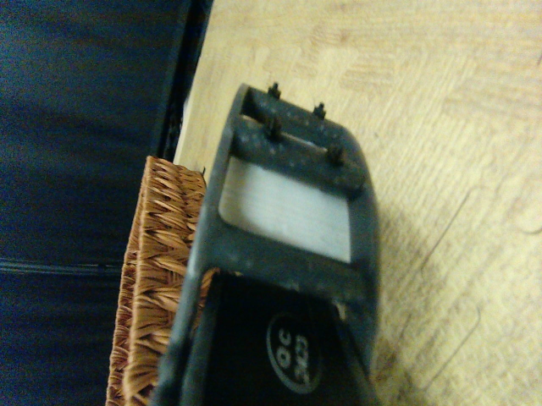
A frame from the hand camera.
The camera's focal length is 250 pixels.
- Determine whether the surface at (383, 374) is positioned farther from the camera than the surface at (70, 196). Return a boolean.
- False
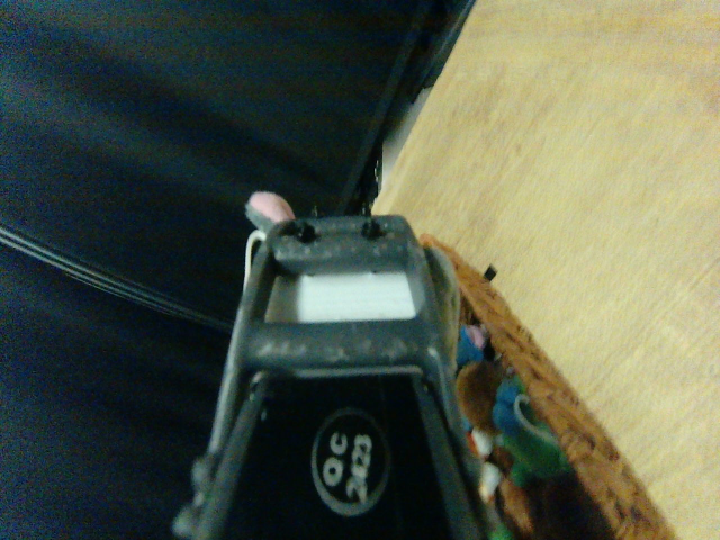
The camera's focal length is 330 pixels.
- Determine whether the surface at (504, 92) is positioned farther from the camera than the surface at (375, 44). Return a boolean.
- False
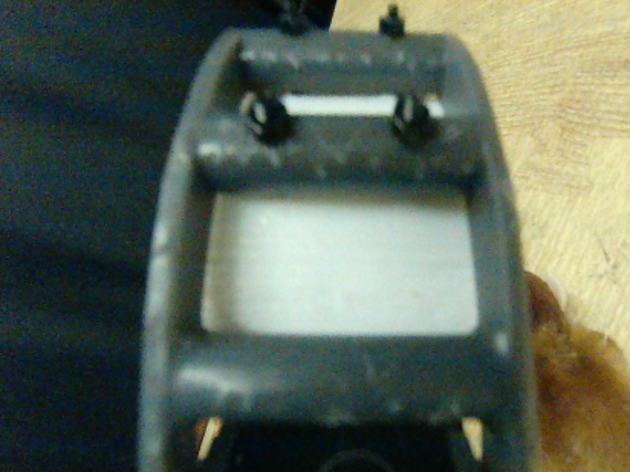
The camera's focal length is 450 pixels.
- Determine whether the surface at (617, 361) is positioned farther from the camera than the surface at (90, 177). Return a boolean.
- False
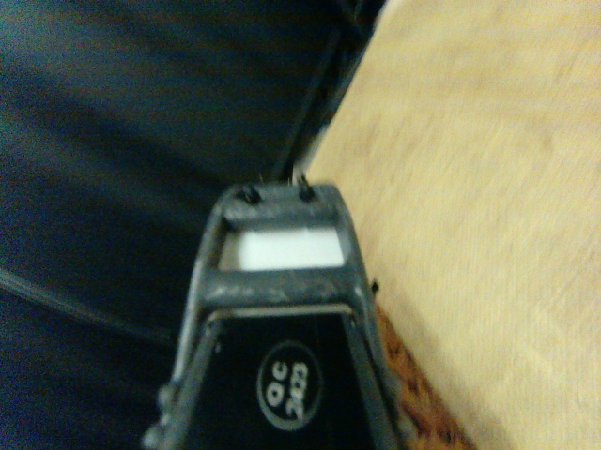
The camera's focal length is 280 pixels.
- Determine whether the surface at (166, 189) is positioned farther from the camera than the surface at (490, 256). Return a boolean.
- True
